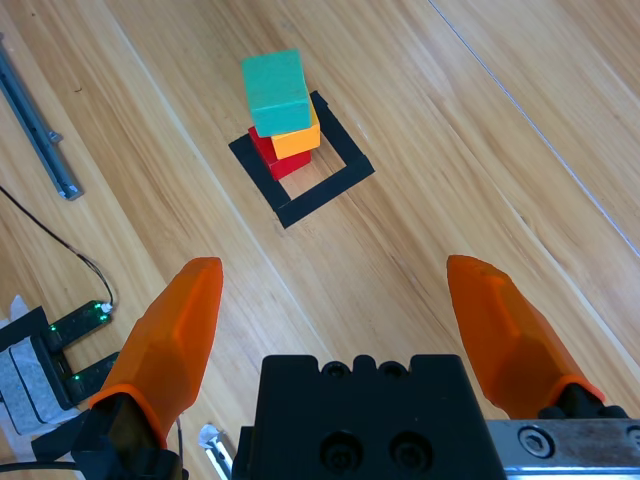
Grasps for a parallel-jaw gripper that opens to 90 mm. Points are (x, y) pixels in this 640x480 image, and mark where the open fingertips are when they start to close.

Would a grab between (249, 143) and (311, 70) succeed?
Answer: Yes

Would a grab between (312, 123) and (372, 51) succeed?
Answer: No

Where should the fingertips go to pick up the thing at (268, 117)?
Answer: [[238, 118], [320, 93]]

